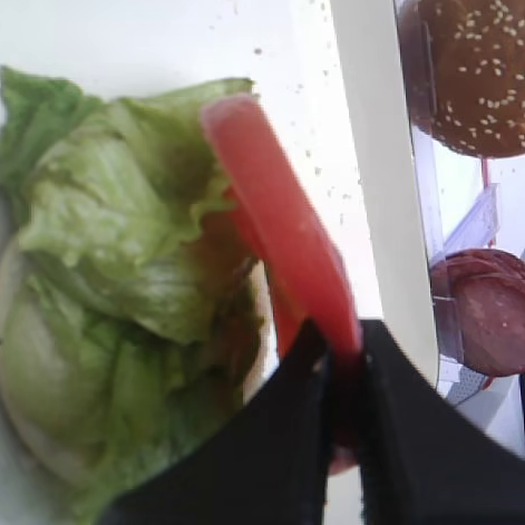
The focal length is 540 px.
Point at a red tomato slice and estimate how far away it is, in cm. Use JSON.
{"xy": [276, 219], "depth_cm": 9.9}
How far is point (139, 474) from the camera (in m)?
0.124
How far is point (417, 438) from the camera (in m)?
0.071
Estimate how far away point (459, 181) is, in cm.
36.9
